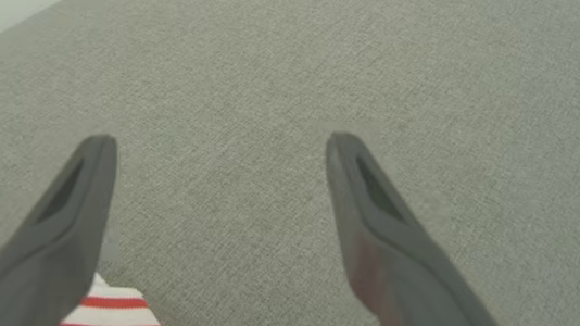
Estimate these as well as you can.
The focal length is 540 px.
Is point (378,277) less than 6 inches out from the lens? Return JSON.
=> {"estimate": true}
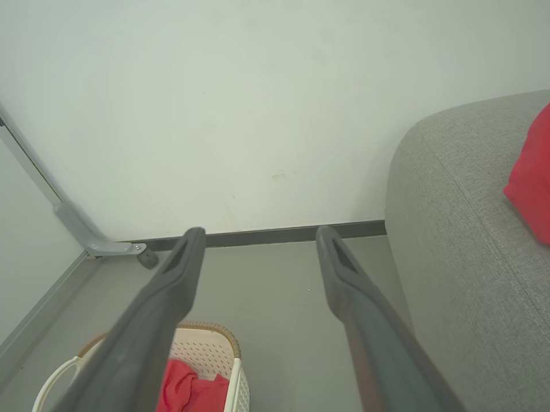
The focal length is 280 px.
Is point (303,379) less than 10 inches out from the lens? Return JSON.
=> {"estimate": false}
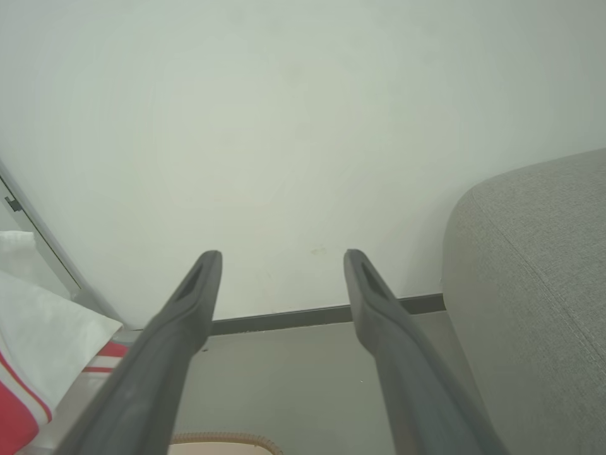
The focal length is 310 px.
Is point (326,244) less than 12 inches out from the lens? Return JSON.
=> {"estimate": false}
